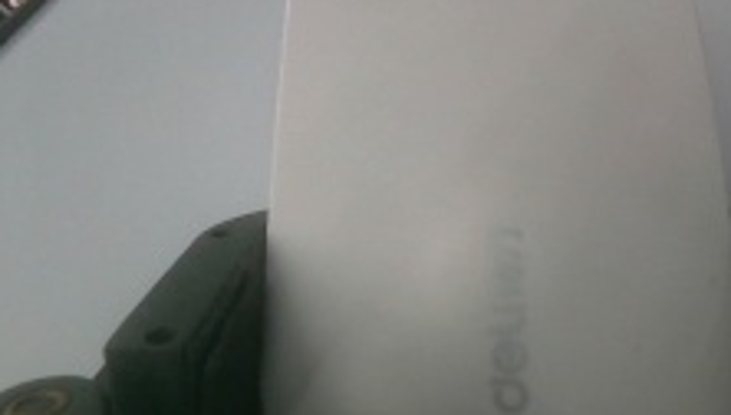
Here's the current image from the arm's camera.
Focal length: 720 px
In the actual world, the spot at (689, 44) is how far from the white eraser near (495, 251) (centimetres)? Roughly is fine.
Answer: About 4 cm apart.
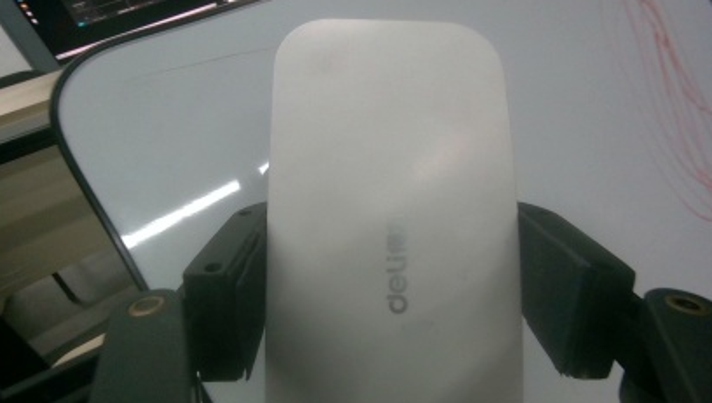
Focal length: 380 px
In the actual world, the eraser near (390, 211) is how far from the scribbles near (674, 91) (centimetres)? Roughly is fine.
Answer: About 26 cm apart.
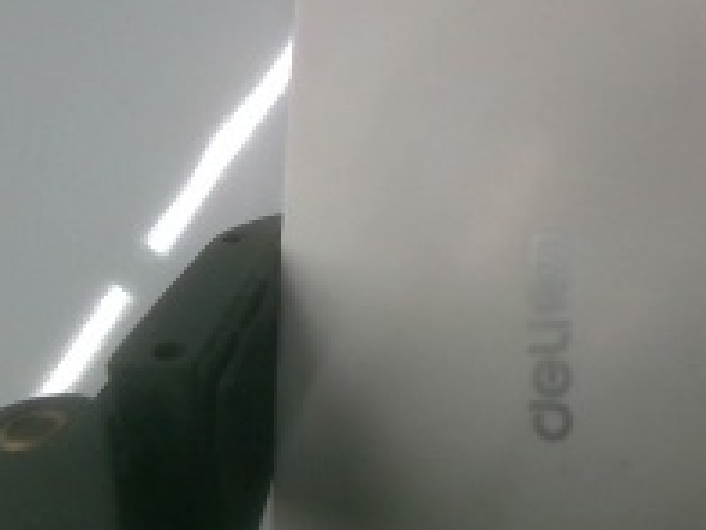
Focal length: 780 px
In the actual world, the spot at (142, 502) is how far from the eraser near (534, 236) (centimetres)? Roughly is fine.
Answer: About 5 cm apart.
